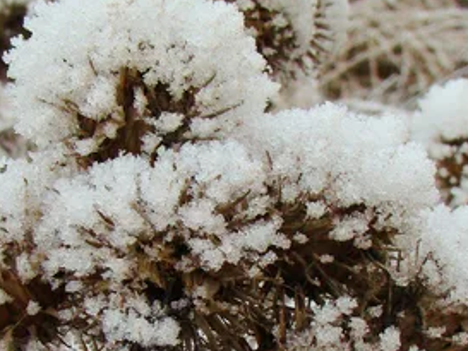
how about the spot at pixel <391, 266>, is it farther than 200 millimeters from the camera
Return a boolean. false
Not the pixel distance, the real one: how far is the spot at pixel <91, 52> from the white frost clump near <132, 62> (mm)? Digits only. 5
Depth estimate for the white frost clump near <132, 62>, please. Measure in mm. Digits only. 144
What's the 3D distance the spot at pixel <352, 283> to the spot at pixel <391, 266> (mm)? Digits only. 5
